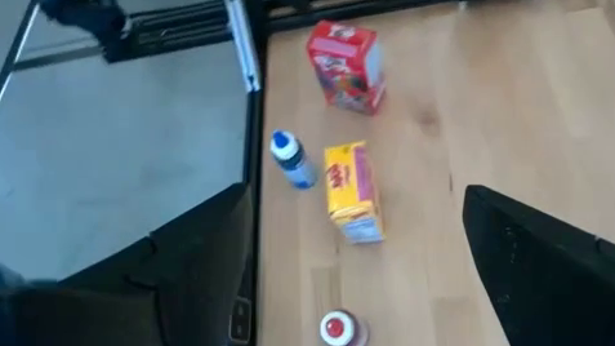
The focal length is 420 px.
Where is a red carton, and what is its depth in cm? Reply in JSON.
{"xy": [343, 45], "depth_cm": 46.7}
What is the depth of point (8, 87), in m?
2.066
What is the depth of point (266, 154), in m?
0.570
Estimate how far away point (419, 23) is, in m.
0.616
